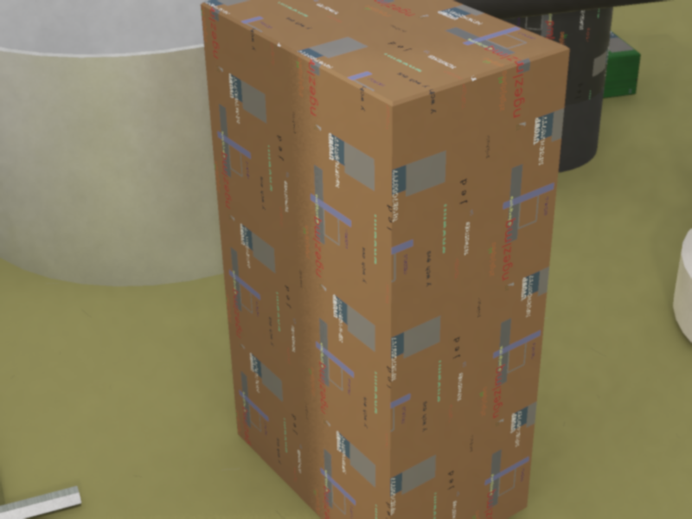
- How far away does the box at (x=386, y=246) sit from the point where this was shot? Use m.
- 0.307 m
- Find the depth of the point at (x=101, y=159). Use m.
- 0.495 m
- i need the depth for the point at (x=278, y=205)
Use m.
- 0.350 m
